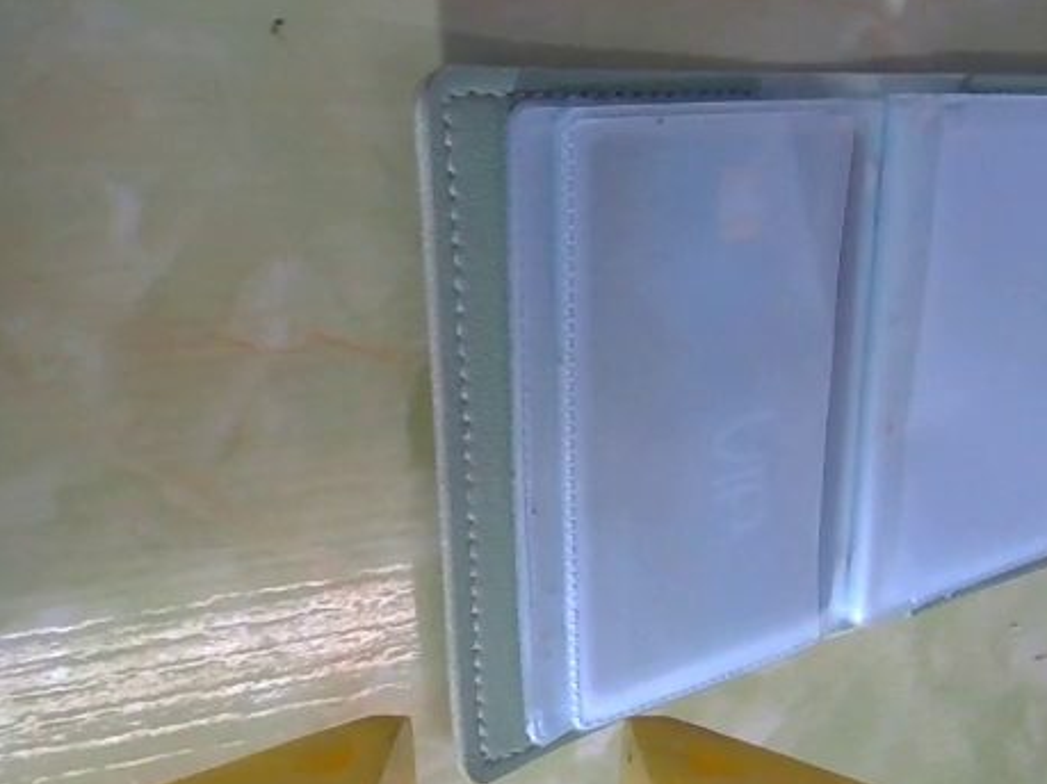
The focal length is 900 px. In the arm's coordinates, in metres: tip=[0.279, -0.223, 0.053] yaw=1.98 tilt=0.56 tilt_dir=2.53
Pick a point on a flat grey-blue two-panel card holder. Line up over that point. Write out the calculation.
Flat grey-blue two-panel card holder: pixel (781, 404)
Going straight down, the gripper lands at: (385, 570)
Offset right in the picture ≈ 0.065 m
Offset up in the picture ≈ 0.021 m
Picture right, in the arm's axes = (cos(yaw), sin(yaw)) = (cos(1.98), sin(1.98)) = (-0.398, 0.917)
Picture up, in the arm's axes = (-sin(yaw), cos(yaw)) = (-0.917, -0.398)
Move = offset right · picture right + offset up · picture up = 0.065 · (-0.398, 0.917) + 0.021 · (-0.917, -0.398) = (-0.045, 0.051) m
Target = tip + move = (0.279, -0.223) + (-0.045, 0.051) = (0.234, -0.172) m
Distance to move = √((-0.045)² + 0.051²) = 0.068 m
Already lined up (within 0.02 m)? 0.068 ≥ 0.02, so no
